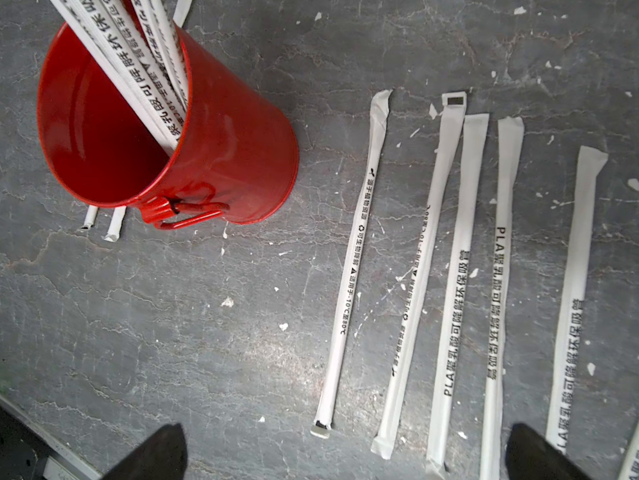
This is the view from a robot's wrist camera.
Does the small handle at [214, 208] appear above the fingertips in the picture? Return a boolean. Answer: True
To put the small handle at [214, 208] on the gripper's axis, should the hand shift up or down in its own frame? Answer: up
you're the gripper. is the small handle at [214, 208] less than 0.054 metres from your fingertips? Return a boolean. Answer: False
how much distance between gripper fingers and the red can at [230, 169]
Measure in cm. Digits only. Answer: 14.1
